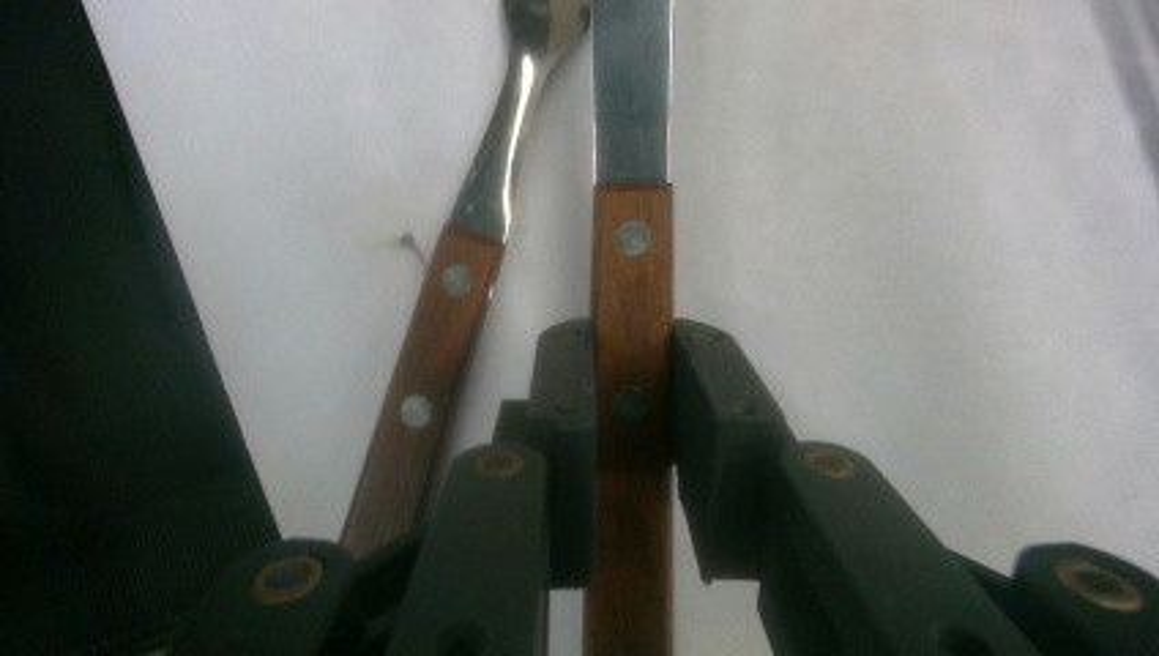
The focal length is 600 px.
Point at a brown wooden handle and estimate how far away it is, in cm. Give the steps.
Location: (468, 255)
Edge pixels: (389, 384), (451, 405)
Size in pixels = sqrt((451 - 389)**2 + (405 - 384)**2) = 65 px
Actual size ~ 1.3 cm
Depth = focal length * actual size / size in pixels = 600 * 1.3 / 65 = 12.0 cm
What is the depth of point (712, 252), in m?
0.13
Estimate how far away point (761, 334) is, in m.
0.13
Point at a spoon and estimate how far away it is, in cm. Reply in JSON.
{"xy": [408, 427], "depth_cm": 11.8}
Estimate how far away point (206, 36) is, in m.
0.12
